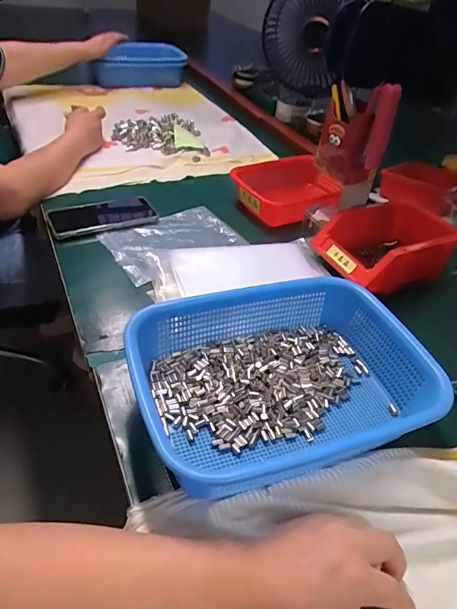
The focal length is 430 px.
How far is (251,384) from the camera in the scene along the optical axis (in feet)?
1.490

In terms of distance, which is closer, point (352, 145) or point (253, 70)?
point (352, 145)

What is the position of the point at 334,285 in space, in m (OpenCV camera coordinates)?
(0.125, -0.023, 0.505)

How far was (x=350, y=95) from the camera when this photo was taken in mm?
571

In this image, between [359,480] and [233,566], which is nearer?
[233,566]

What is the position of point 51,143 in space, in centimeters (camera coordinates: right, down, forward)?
(-32.0, -29.1, 77.5)

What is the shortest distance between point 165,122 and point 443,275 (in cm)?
69.8

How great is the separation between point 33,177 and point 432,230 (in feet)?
2.175

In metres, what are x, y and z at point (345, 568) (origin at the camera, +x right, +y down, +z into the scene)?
(0.080, 0.181, 0.293)

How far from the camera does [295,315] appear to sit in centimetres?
52.1

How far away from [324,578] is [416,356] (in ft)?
0.790

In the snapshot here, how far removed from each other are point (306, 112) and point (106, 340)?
0.836m

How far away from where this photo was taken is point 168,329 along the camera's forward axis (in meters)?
0.461

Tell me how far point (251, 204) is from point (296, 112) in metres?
0.467

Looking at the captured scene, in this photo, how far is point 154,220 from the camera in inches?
28.30

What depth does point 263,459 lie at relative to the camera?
16.00 inches

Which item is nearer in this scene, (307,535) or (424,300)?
(307,535)

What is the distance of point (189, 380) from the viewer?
0.451 meters

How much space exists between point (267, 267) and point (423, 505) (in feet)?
1.227

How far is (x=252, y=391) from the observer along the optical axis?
1.468 ft

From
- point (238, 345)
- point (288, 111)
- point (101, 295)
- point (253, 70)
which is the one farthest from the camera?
point (253, 70)

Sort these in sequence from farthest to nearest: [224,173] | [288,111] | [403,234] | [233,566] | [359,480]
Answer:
[288,111] → [224,173] → [403,234] → [359,480] → [233,566]

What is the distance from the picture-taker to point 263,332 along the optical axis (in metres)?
0.516
